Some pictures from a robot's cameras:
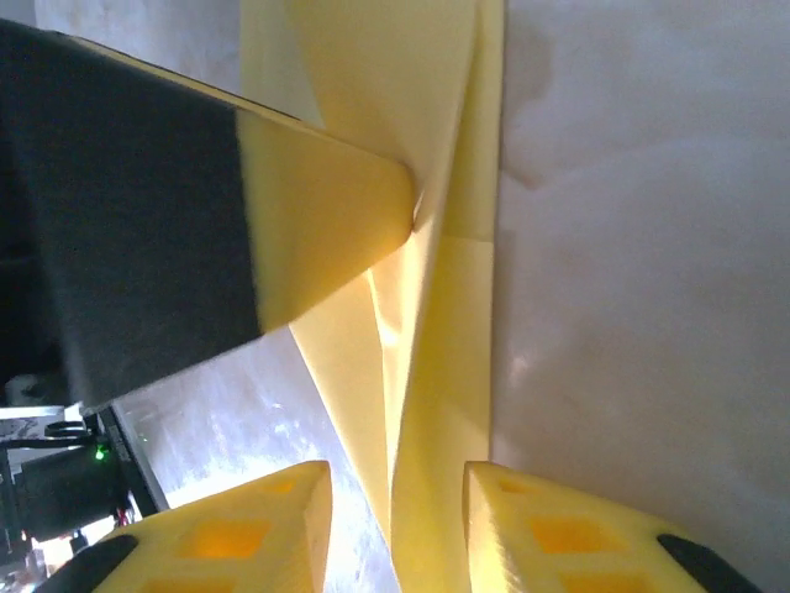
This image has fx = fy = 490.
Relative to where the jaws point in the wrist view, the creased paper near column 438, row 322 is 0.022m up.
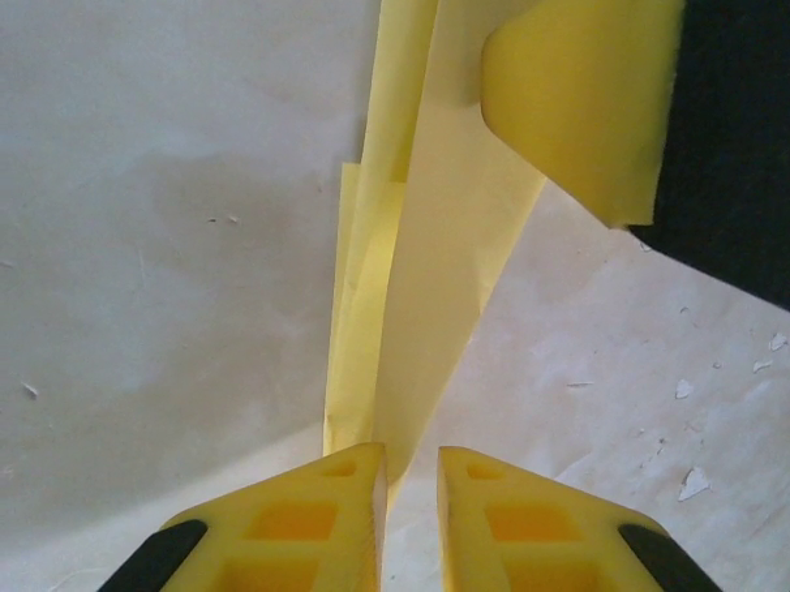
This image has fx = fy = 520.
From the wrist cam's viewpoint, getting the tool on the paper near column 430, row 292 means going up.
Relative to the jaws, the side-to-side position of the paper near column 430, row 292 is 0.004m to the right.
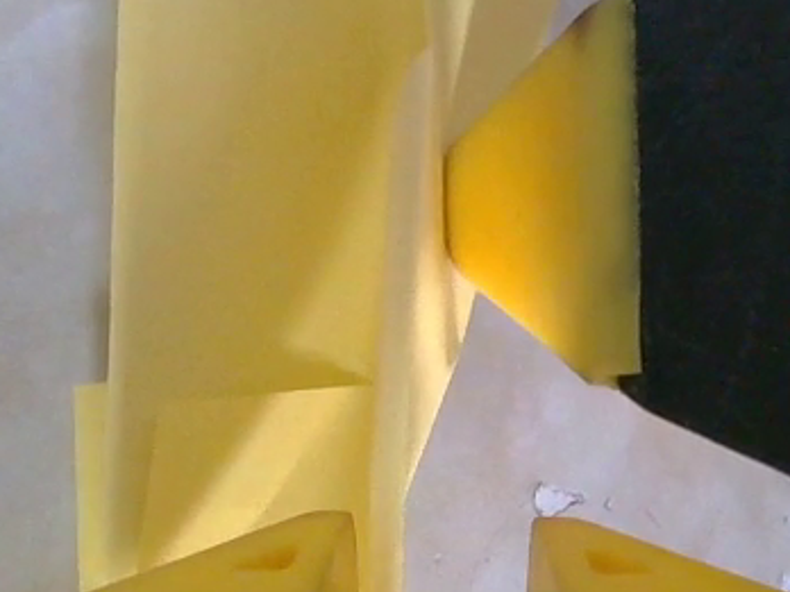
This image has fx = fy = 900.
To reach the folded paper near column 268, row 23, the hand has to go left.
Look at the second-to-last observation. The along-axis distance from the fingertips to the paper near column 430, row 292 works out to 0.026m.
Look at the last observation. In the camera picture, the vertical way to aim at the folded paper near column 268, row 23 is up.
